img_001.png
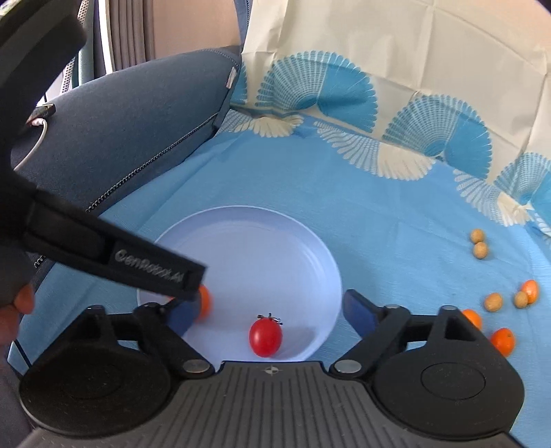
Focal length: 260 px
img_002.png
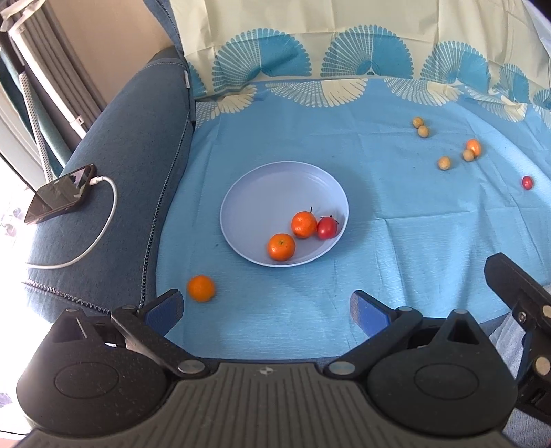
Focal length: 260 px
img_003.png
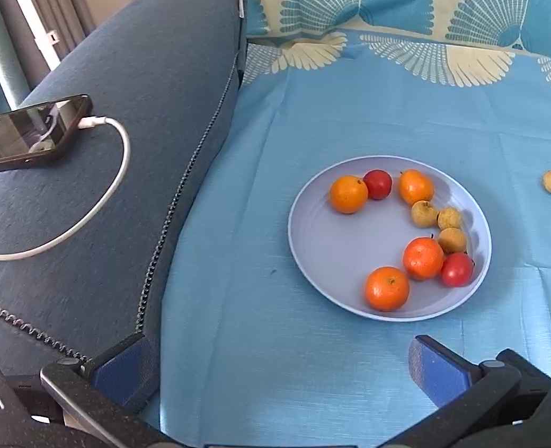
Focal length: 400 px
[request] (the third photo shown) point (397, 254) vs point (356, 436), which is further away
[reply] Point (397, 254)
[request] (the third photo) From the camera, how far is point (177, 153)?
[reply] 0.40 m
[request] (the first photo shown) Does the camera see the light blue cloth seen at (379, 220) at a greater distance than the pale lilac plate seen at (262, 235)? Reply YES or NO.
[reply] YES
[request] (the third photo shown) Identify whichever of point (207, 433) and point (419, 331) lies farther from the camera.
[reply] Point (419, 331)
